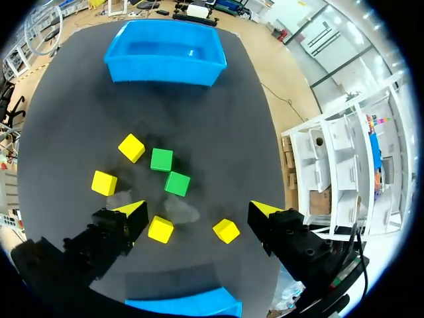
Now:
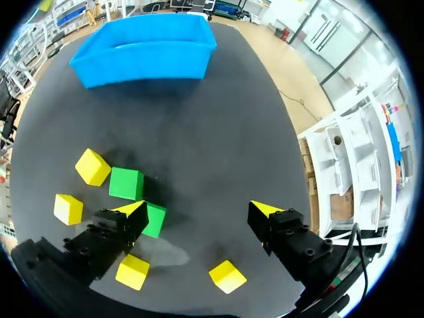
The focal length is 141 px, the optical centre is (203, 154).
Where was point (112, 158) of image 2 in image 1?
[145, 142]
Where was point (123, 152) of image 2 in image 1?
[154, 138]
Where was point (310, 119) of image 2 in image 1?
[296, 119]
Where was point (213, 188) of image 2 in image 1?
[217, 166]
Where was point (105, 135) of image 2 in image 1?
[137, 124]
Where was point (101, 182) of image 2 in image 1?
[136, 160]
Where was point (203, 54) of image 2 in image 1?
[216, 71]
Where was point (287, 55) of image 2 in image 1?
[281, 55]
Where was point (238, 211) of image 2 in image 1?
[232, 183]
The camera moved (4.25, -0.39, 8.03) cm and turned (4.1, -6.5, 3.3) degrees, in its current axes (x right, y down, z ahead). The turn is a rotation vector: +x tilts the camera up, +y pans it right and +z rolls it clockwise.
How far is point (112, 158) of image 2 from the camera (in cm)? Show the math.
Same point in image 1: (145, 142)
Lens distortion: too large to triangulate
Depth ≈ 15.0 cm
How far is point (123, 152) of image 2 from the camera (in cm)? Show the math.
Same point in image 1: (154, 138)
Lens distortion: too large to triangulate
Depth ≈ 15.6 cm
